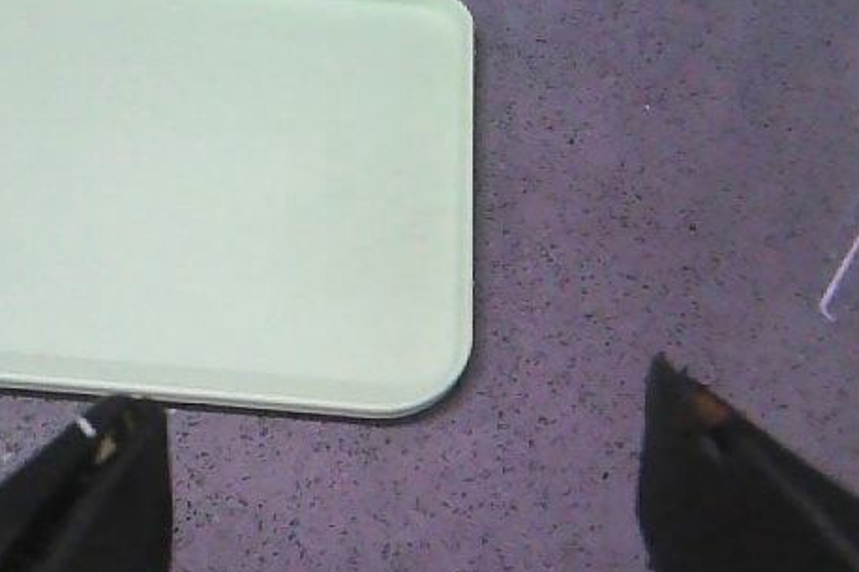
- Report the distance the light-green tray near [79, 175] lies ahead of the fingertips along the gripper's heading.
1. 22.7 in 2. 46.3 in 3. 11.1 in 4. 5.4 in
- 3. 11.1 in
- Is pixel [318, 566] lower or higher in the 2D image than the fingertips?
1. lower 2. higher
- 1. lower
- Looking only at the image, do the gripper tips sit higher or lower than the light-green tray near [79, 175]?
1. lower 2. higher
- 1. lower
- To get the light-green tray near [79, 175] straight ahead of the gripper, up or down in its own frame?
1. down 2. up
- 1. down
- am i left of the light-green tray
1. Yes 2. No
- 2. No
